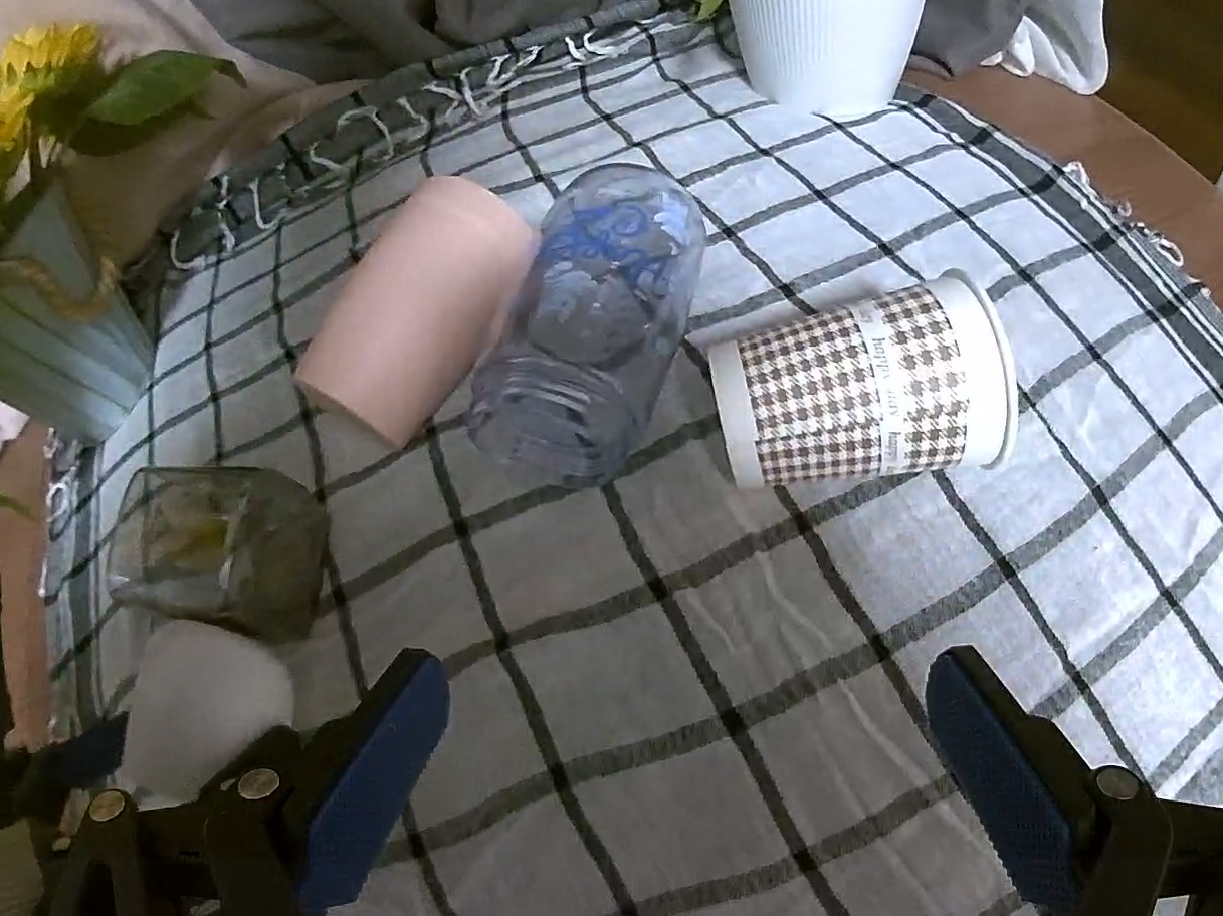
real distance the white planter @ (829, 1) to the houndstooth paper cup @ (864, 393): 10.4 in.
the houndstooth paper cup @ (864, 393) width estimate: 2.3 in.
the white planter @ (829, 1) distance to camera: 10.6 in.
